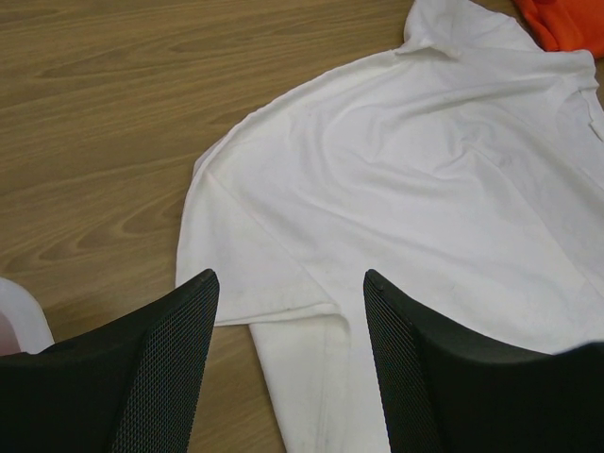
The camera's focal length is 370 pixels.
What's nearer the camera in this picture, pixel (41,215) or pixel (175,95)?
Checking pixel (41,215) against pixel (175,95), the one with less depth is pixel (41,215).
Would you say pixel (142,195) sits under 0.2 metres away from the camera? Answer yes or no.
no
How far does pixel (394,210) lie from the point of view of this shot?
The distance from the camera to pixel (394,210) is 0.370 metres.
